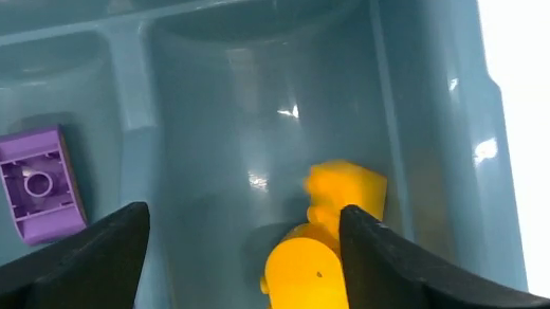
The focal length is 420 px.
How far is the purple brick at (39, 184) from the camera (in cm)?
19.8
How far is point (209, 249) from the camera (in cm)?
21.5
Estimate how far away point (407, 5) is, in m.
0.152
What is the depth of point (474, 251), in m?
0.140
